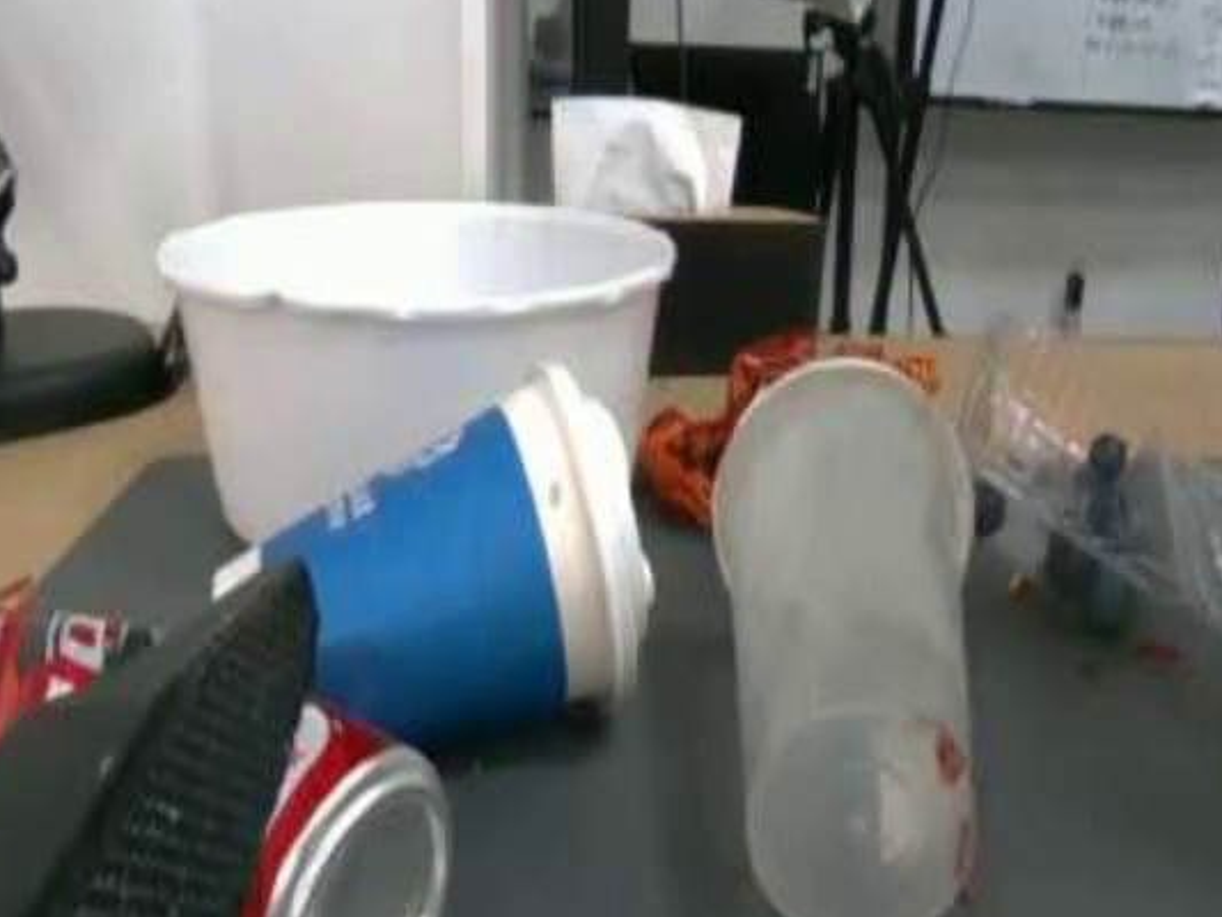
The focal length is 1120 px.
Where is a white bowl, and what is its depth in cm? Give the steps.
Position in the image: (354, 326)
Edge pixels: (199, 390), (670, 272)
Size in the image = sqrt((670 - 199)^2 + (390 - 272)^2) = 486 px
Actual size ≈ 19.4 cm
Depth = focal length * actual size / size in the image = 1120 * 19.4 / 486 = 44.7 cm
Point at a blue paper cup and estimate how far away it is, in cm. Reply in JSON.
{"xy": [484, 585], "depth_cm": 32.6}
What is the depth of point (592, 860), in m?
0.313
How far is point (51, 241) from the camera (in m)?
0.769
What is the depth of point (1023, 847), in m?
0.326
